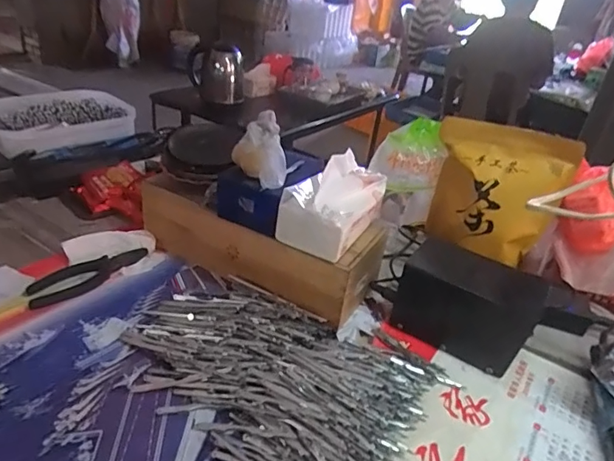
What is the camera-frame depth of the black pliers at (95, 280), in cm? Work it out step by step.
Opposite edges: (24, 294), (148, 253)
True size across the line of sight ~ 17.4 cm
Apparent size = sqrt((148 - 24)**2 + (294 - 253)**2) = 131 px
Focal length ~ 480 px
Depth = focal length * true size / apparent size = 480 * 17.4 / 131 = 63.8 cm
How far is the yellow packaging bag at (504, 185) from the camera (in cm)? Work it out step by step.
Opposite edges: (439, 131), (581, 162)
True size across the line of sight ~ 24.1 cm
Apparent size = sqrt((581 - 439)**2 + (162 - 131)**2) = 145 px
Depth = focal length * true size / apparent size = 480 * 24.1 / 145 = 79.8 cm
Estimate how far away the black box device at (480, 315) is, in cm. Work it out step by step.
Opposite edges: (398, 280), (533, 331)
True size across the line of sight ~ 18.2 cm
Apparent size = sqrt((533 - 398)**2 + (331 - 280)**2) = 144 px
Depth = focal length * true size / apparent size = 480 * 18.2 / 144 = 60.7 cm
